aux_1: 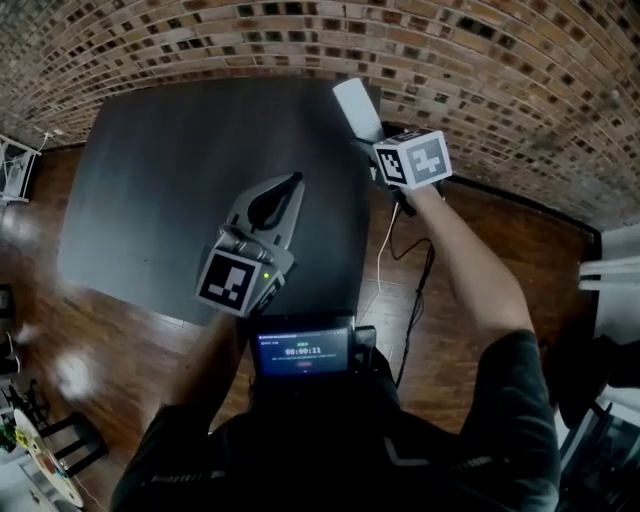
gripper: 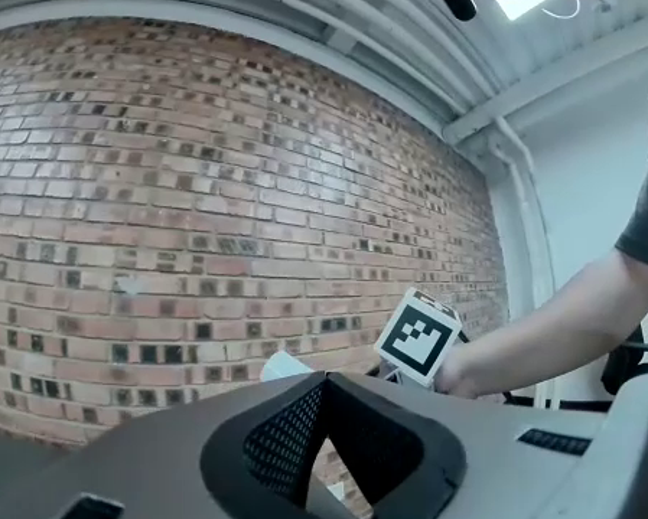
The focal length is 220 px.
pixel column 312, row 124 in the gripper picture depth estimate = 85.8 cm.
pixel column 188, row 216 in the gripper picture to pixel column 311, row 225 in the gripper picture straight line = 39.5 cm.
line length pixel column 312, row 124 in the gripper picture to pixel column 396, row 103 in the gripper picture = 82.7 cm.
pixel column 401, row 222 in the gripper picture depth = 101.9 cm.
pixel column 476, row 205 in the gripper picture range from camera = 161.4 cm.
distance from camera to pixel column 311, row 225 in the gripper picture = 76.1 cm.
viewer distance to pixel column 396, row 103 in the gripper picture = 125.5 cm.
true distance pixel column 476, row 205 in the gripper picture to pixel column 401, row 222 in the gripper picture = 114.7 cm.
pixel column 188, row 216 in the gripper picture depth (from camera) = 56.6 cm.
